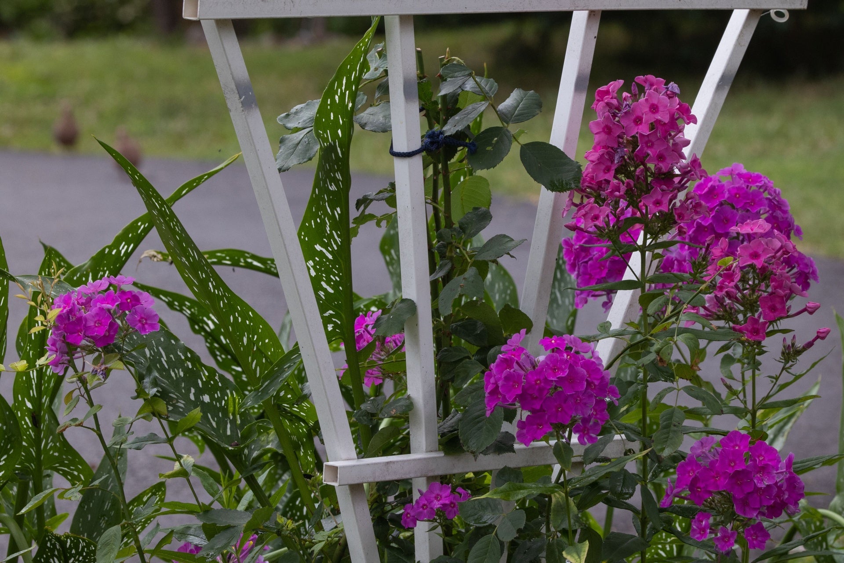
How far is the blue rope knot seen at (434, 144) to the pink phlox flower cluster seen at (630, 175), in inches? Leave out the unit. 8.8
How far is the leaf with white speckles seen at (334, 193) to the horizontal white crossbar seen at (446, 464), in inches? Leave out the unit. 13.7
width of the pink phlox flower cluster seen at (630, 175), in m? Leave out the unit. 0.144
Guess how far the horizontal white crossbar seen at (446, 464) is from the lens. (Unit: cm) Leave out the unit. 149.7
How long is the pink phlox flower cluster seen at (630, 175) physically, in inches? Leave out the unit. 10.7
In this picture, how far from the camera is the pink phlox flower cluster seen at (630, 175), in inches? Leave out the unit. 57.1
